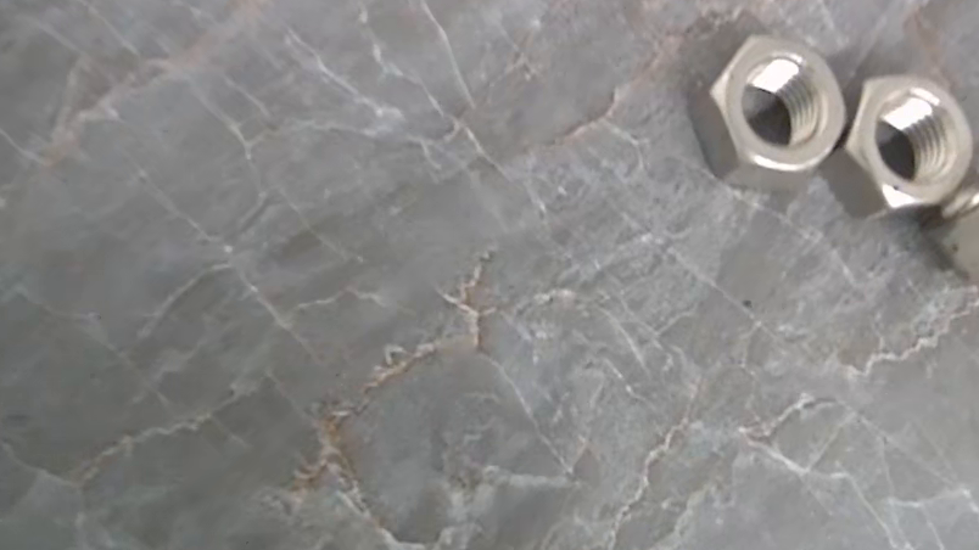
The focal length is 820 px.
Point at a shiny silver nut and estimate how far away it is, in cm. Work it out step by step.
Location: (766, 121)
Edges: (718, 175), (823, 58)
Size in the image = √((823 - 718)² + (175 - 58)²) = 157 px
Actual size ≈ 2.7 cm
Depth = focal length · actual size / size in the image = 820 · 2.7 / 157 = 14.1 cm
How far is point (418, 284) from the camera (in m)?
0.140
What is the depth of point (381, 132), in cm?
14.3
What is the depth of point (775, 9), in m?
0.160
